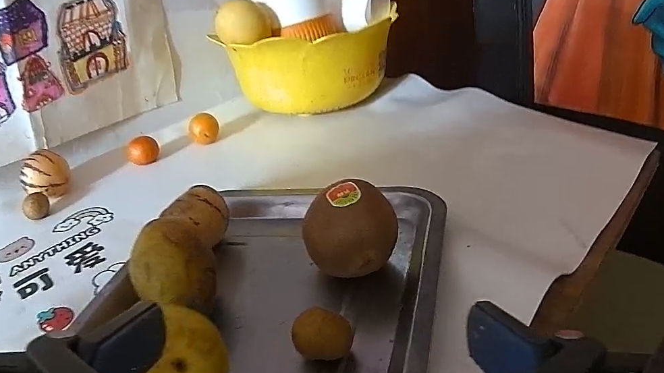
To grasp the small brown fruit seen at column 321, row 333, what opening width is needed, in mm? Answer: That'd be about 30 mm.
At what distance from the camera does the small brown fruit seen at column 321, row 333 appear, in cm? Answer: The small brown fruit seen at column 321, row 333 sits about 23.1 cm away.
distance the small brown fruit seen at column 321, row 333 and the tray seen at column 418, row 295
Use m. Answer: About 0.055 m apart.
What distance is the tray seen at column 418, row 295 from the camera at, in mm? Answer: It's roughly 251 mm from the lens.
